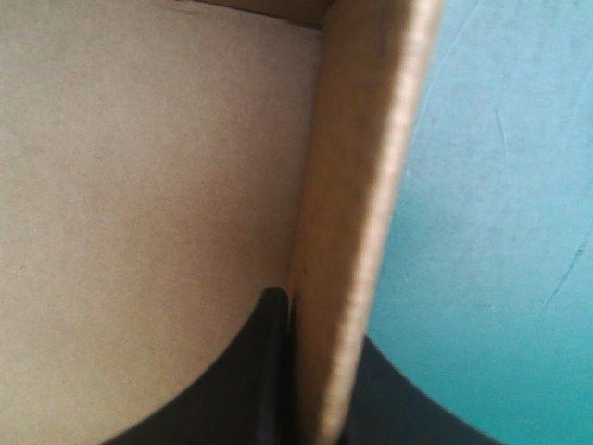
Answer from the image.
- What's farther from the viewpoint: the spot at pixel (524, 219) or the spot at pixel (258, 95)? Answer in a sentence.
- The more distant is the spot at pixel (524, 219).
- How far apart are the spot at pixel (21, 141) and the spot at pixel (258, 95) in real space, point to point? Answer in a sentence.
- They're about 7.4 cm apart.
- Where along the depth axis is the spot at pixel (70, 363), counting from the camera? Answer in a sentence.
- It's about 16.3 cm away.
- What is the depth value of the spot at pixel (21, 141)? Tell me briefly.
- Looks like 14.2 cm.
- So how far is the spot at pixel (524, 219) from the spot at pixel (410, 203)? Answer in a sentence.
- They're about 4.0 cm apart.
